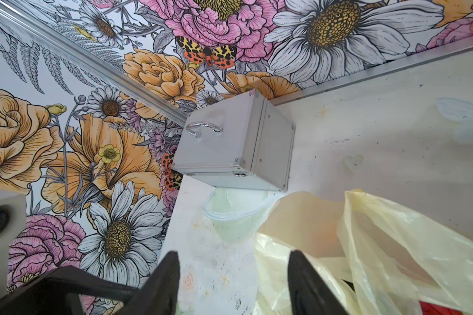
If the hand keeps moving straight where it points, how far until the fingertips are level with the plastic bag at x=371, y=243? Around 8.2 cm.
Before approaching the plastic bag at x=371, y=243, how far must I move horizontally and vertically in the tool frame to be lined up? Right: 13.5 cm, down: 9.2 cm.
